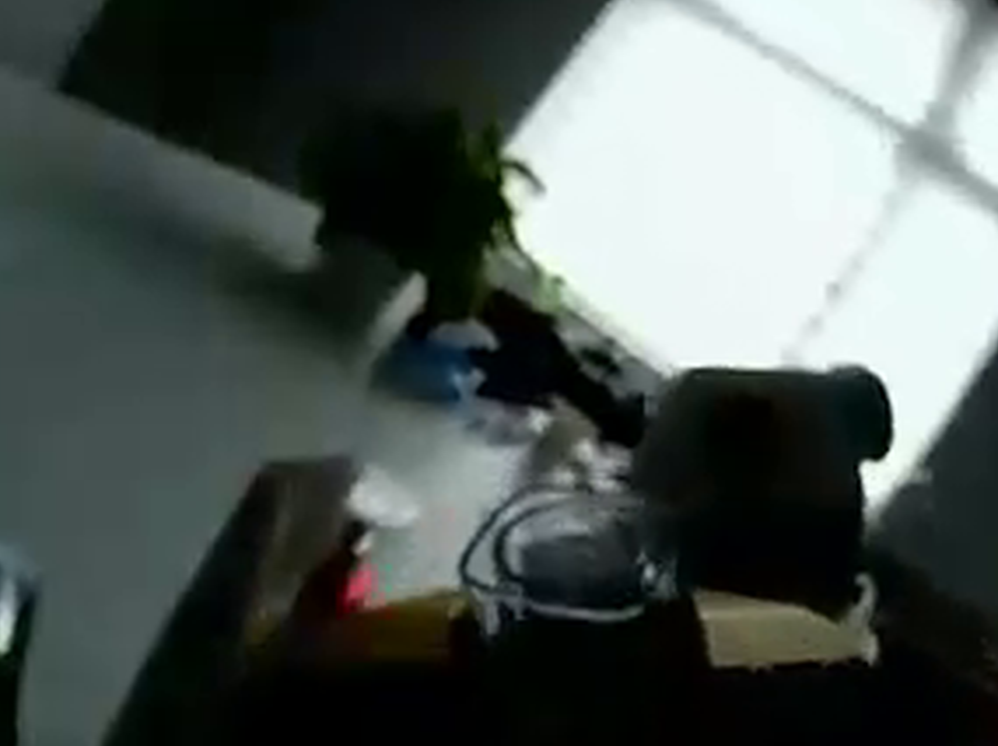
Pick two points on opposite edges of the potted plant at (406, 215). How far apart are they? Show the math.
Physical span ~ 26.9 cm
Opposite edges: (323, 215), (513, 215)
Apparent span = 513 - 323 = 190 px
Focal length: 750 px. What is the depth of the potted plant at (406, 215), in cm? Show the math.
Depth = focal length * physical span / apparent span = 750 * 26.9 / 190 = 106.2 cm
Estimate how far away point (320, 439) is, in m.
0.645
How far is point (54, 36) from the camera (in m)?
2.314
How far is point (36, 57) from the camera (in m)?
2.296
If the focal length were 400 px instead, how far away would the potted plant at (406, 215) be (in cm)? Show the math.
Depth = focal length * physical span / apparent span = 400 * 26.9 / 190 = 56.6 cm
